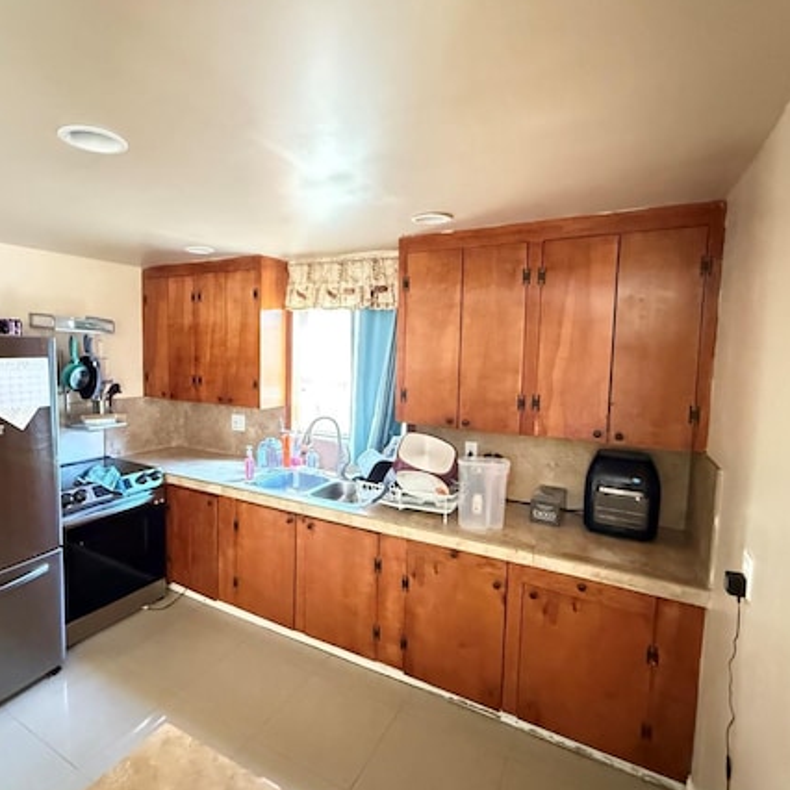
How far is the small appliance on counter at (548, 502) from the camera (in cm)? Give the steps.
Edge pixels: (548, 484), (548, 524)
Real size ≈ 18.8 cm
Apparent size = 524 − 484 = 40 px
Focal length ≈ 470 px
Distance from the camera = focal length × real size ÷ apparent size = 470 × 18.8 ÷ 40 = 220.9 cm
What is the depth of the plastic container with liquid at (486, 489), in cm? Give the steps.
Edge pixels: (483, 455), (483, 532)
Real size ≈ 35.4 cm
Apparent size = 532 − 455 = 77 px
Distance from the camera = focal length × real size ÷ apparent size = 470 × 35.4 ÷ 77 = 216.1 cm
